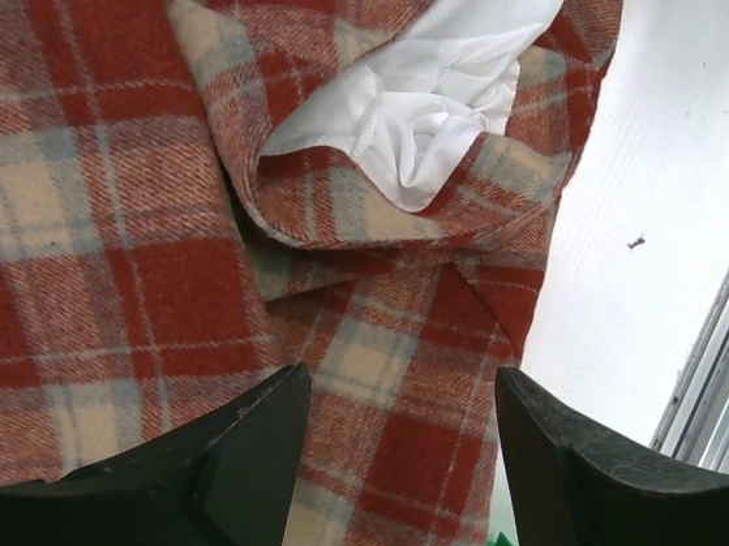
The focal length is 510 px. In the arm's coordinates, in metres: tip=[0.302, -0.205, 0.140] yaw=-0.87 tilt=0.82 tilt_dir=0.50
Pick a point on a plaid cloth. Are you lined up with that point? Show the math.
Plaid cloth: at (137, 319)
Spot straight below the gripper: (367, 338)
Offset right in the picture ~ -0.086 m
Offset up in the picture ~ 0.014 m
Picture right, in the arm's axes = (cos(yaw), sin(yaw)) = (cos(-0.87), sin(-0.87)) = (0.645, -0.764)
Picture up, in the arm's axes = (-sin(yaw), cos(yaw)) = (0.764, 0.645)
Move = offset right * picture right + offset up * picture up = -0.086 * (0.645, -0.764) + 0.014 * (0.764, 0.645) = (-0.045, 0.075) m
New position = tip + move = (0.302, -0.205) + (-0.045, 0.075) = (0.257, -0.130) m
Distance to move = sqrt((-0.045)**2 + 0.075**2) = 0.087 m
Lined up (within 0.02 m)? 0.087 >= 0.02, so no
